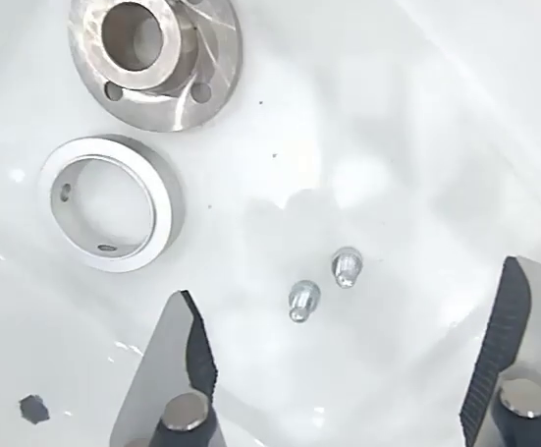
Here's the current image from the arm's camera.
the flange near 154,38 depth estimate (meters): 0.181
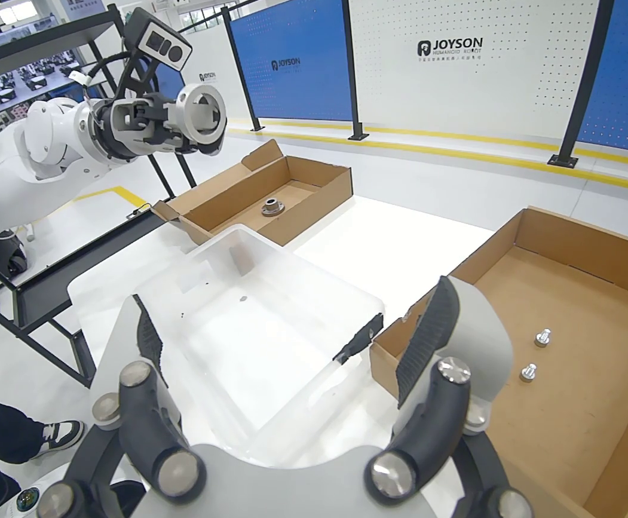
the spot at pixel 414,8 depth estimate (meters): 1.727
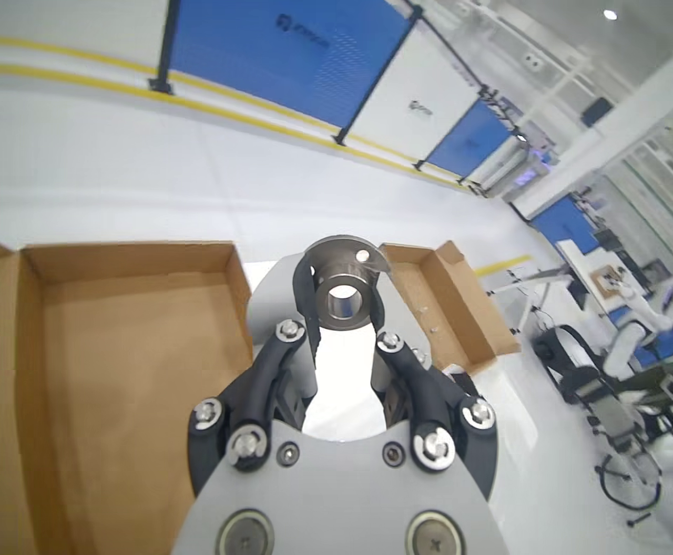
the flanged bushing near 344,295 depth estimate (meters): 0.136
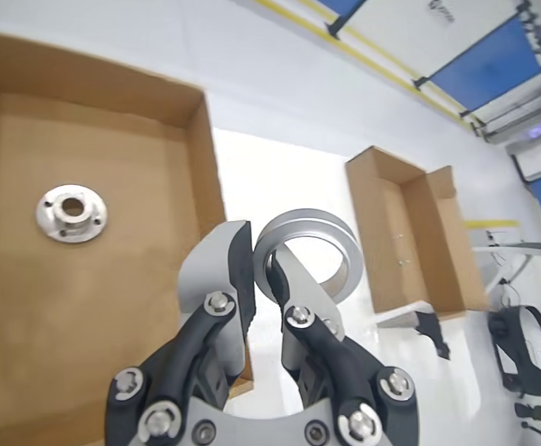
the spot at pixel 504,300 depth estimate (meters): 2.873
